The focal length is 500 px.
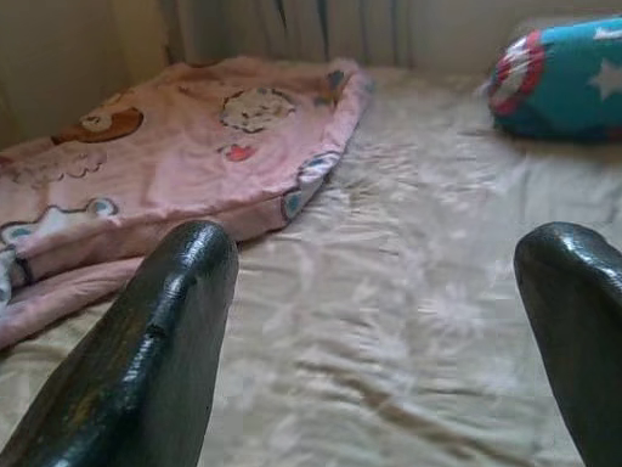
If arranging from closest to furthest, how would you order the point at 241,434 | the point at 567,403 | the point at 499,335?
1. the point at 567,403
2. the point at 241,434
3. the point at 499,335

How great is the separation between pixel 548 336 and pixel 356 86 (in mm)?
1032

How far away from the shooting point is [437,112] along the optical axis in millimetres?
1076

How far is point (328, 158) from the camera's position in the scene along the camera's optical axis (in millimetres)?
829

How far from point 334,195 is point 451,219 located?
0.655 ft

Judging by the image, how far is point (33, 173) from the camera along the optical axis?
2.870 feet

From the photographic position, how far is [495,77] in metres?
0.949

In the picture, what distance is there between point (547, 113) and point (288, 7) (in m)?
0.799

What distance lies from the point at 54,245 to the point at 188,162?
0.319 m

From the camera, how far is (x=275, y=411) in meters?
0.480

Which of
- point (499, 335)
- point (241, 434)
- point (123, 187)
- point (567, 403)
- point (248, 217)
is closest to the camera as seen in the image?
point (567, 403)

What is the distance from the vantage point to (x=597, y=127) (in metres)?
0.878

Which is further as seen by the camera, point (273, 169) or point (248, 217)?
point (273, 169)

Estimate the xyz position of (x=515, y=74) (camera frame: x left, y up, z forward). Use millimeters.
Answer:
(-393, 305, 896)

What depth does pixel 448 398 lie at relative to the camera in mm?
478

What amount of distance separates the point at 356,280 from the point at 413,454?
0.812ft

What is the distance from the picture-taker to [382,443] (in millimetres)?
444

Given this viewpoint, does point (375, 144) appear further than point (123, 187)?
Yes

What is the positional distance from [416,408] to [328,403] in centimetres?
8.6

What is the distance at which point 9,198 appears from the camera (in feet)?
2.632

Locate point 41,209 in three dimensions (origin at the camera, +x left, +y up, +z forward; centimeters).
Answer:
(41.7, 3.7, 77.2)

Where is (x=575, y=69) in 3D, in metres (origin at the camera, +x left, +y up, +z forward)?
(-0.487, 0.302, 0.851)

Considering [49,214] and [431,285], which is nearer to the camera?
[431,285]
